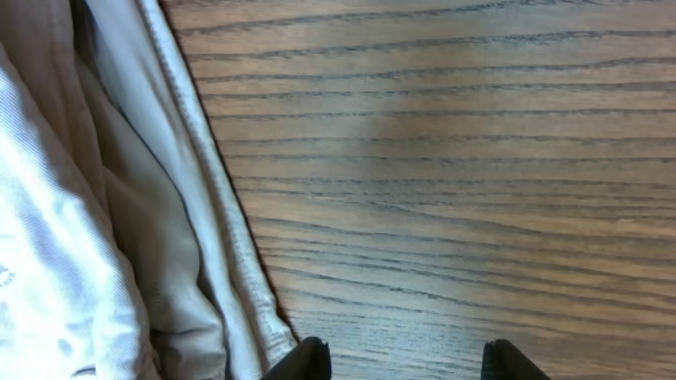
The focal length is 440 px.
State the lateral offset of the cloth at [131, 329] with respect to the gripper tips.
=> Probably 0.105 meters to the left.
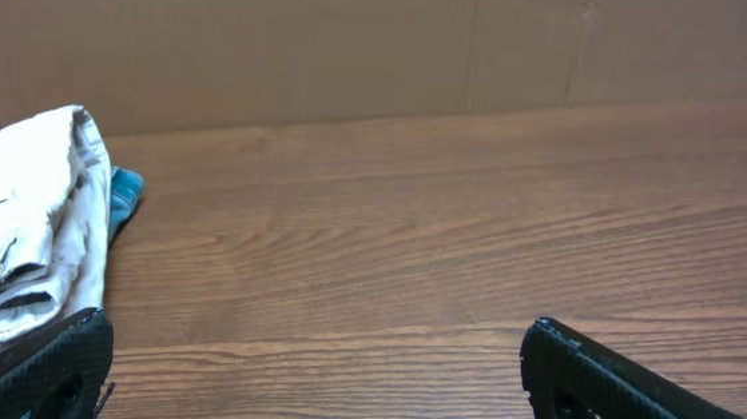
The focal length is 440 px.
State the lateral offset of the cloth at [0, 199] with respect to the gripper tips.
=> Probably 0.229 meters to the left.
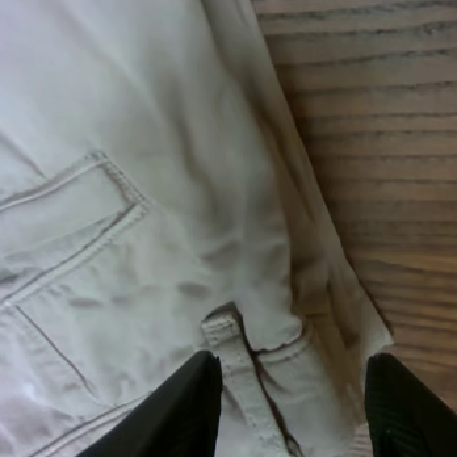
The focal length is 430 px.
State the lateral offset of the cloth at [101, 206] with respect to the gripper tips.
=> Probably 0.076 meters to the left.
